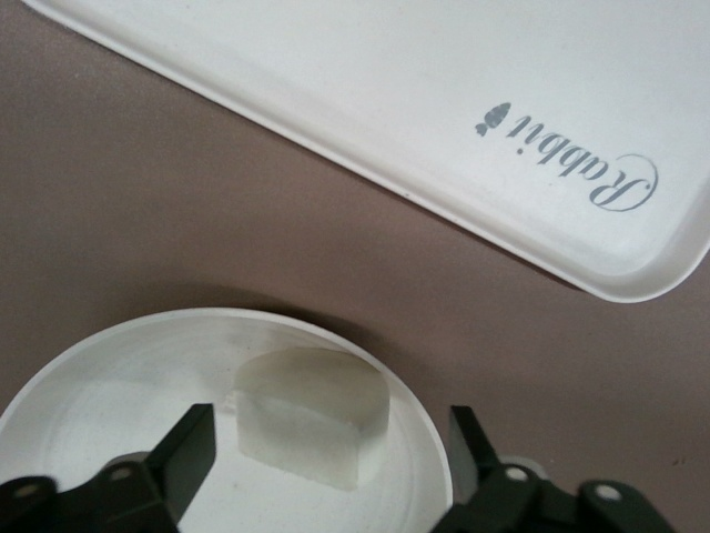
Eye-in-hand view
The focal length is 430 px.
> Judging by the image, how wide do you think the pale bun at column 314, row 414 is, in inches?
Around 2.4 in
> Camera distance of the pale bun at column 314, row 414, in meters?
Around 0.154 m
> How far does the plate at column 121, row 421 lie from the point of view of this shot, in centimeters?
Around 18.5 cm
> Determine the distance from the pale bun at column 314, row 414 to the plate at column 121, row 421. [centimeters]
Around 9.3 cm
